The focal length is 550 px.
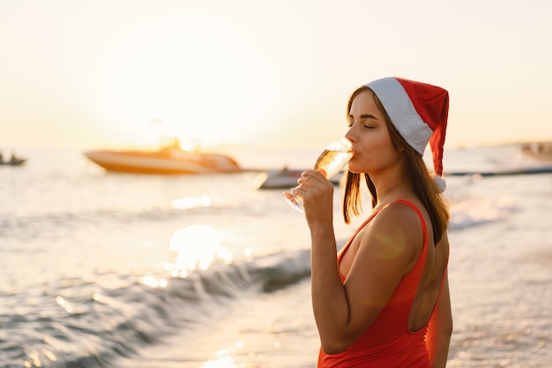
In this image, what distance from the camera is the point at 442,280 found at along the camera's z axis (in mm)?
2324

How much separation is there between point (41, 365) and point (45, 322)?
1557 millimetres

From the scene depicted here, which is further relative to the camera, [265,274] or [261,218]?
[261,218]

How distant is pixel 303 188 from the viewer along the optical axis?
194 cm

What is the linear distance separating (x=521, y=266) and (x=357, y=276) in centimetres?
1026

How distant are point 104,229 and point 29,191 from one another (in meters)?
24.7

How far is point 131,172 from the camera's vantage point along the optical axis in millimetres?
71625

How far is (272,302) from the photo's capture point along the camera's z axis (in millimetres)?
9453

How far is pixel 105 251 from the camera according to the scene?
1503 cm

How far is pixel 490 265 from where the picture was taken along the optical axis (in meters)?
11.3

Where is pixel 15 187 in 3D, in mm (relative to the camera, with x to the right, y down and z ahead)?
(-22027, 298, 46781)

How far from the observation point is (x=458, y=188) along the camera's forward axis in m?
40.2

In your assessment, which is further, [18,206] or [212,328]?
[18,206]

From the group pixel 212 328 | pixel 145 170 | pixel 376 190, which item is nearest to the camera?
pixel 376 190

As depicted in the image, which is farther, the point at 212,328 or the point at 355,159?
the point at 212,328

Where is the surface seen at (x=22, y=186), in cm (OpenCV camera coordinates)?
(-2216, 23, 4838)

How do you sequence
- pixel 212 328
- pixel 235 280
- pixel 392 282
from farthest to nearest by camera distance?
1. pixel 235 280
2. pixel 212 328
3. pixel 392 282

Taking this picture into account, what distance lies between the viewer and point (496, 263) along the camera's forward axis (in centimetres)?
1147

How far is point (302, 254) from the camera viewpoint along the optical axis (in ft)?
45.3

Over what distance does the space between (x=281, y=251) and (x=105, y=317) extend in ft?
22.6

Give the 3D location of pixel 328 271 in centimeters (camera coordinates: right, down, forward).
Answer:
(18, 30, 190)

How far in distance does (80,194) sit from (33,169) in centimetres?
4243

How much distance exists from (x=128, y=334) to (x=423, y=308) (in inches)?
246
